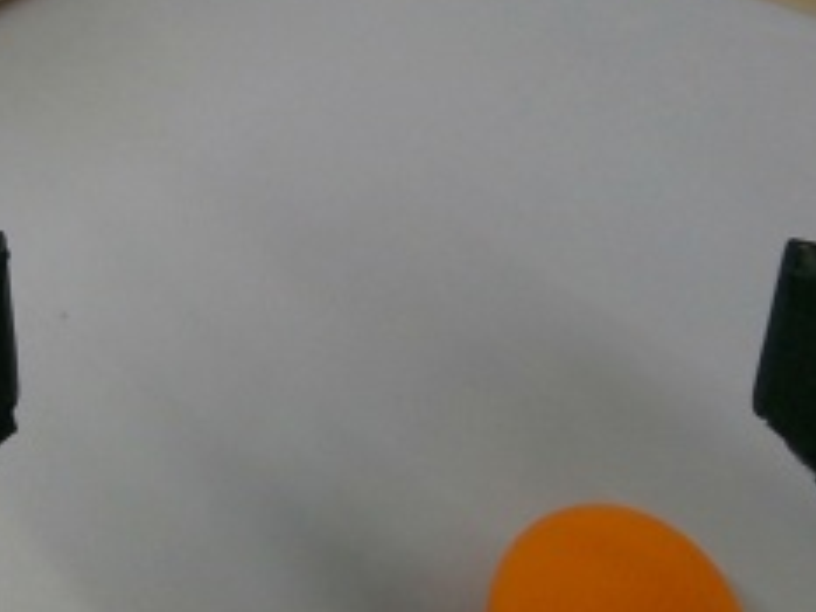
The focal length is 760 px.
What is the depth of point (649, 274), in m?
0.19
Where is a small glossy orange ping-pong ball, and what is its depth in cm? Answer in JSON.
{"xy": [600, 564], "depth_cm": 11.7}
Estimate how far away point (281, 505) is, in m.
0.16
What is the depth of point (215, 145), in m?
0.23
